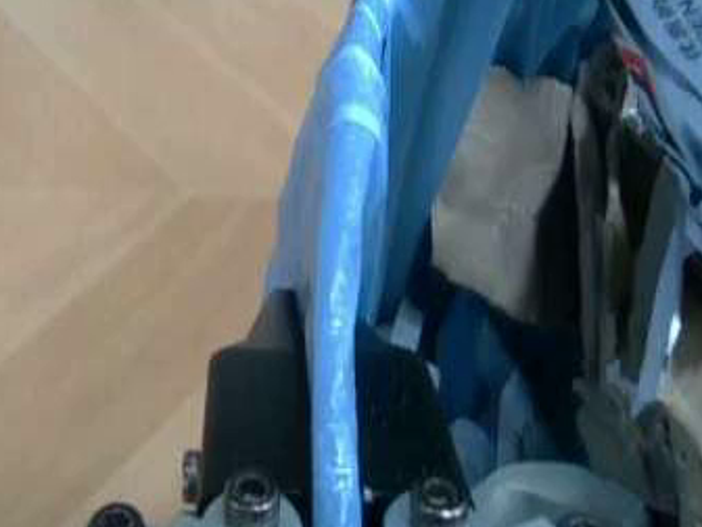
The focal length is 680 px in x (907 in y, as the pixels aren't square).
Question: Estimate depth: the spot at (x=92, y=201). (Unit: mm)
Answer: 660 mm.

Question: how far the spot at (x=220, y=44) from the spot at (x=203, y=168)
(Unit: mm)
Answer: 164 mm.

Question: Tell me the distance from the camera to the spot at (x=220, y=44). (Unit: mm)
Answer: 814 mm.

Question: Determine whether the spot at (x=28, y=136) is located at a distance greater than 1000 mm from the camera. Answer yes or no.
Answer: No.

Question: Measure the straight-line distance from the spot at (x=92, y=201) to the spot at (x=28, y=136). (Unit: mm)
Answer: 109 mm.

Question: What's the depth of the spot at (x=113, y=130) in this frame (mm)?
Answer: 717 mm.

Question: What depth would a depth sensor at the camera report for the spot at (x=130, y=214) (mm)?
Answer: 657 mm.

